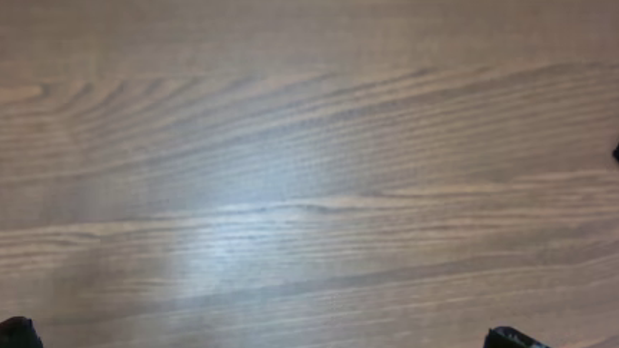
Tell me which of point (x=19, y=119) and point (x=466, y=340) sits nearer to the lens.
Answer: Point (x=19, y=119)
Determine the distance from point (x=466, y=340) to point (x=378, y=322). In m, please.
Answer: 0.086 m
Point (x=192, y=191) is how far from the camera, in m?
Answer: 0.396 m
